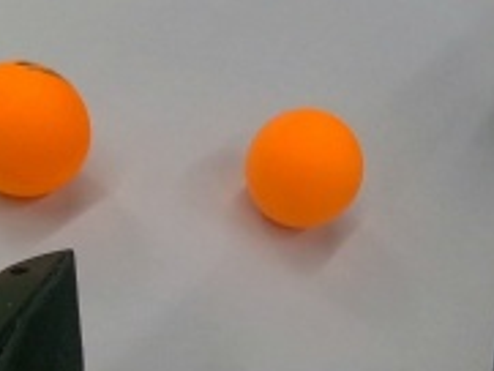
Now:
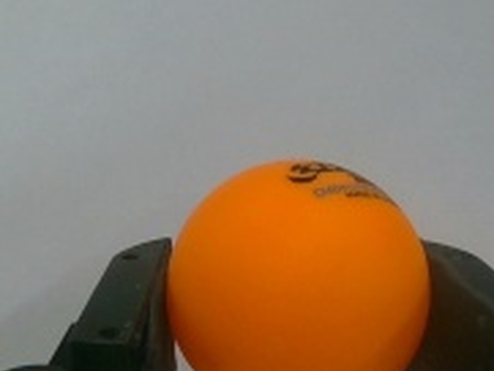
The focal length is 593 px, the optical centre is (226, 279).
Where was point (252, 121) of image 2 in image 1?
[54, 23]
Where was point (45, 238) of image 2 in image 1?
out of view
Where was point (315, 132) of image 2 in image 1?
[103, 36]
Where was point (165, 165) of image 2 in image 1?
out of view
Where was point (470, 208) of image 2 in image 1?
[211, 94]
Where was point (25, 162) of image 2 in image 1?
out of view
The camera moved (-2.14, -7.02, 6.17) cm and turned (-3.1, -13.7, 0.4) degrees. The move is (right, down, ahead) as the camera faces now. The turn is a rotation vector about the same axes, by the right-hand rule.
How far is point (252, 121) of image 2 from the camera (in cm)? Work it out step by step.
In image 1: (54, 23)
Lens distortion: small
Corrected for the turn = (54, 23) rotated by (3.1, 13.7, -0.4) degrees = (196, -4)
Disparity in y = -4 - 121 = -125 px
Pixels from centre = -4 - 279 = -283 px
Depth = (focal length * move down - pixels from centre * move ahead) / disparity = (593 * (-7.02) - (-283) * 6.17) / (-125) = (-4162.86 - (-1746.11)) / (-125) = -2416.75 / (-125) = 19.3 cm
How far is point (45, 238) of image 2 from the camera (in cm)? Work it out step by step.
In image 1: out of view, so can't triangulate
Depth ~ 16.2 cm
